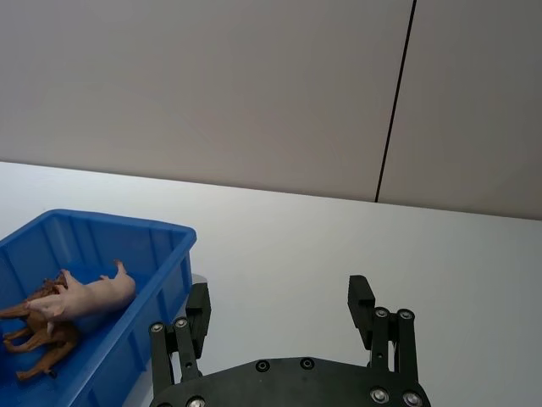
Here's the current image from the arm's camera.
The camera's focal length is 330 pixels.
1. Check: pixel (x=34, y=256) nearer than 25 cm to camera? True or false?
false
2. What's the distance from my viewpoint to pixel (x=78, y=261)? Tell me briefly.
Close to 39.1 cm.
3. Depth to pixel (x=412, y=259), please. Tell me briefly.
Estimated at 42.2 cm.
4. Okay, pixel (x=519, y=95) versus pixel (x=150, y=96): which one's closer to the camera? Answer in a sentence.
That would be pixel (x=519, y=95).
5. Report the depth value at pixel (x=515, y=155). Answer in a sentence.
The depth is 47.0 cm.
6. Guess how far pixel (x=90, y=98) is from the lens. Tell me briefly.
Maybe 55.9 cm.
